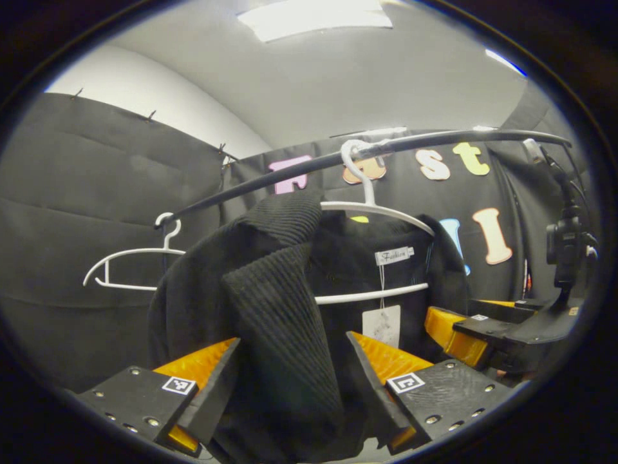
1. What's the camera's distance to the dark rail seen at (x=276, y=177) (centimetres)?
30.7 cm from the camera.
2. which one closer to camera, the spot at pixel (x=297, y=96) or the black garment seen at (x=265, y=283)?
The black garment seen at (x=265, y=283) is the nearer one.
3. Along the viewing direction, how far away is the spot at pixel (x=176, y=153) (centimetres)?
Its depth is about 102.5 cm.
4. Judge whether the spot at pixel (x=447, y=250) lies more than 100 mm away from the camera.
yes
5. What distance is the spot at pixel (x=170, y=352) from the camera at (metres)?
Around 0.113 m.
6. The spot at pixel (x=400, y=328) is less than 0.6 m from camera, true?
yes
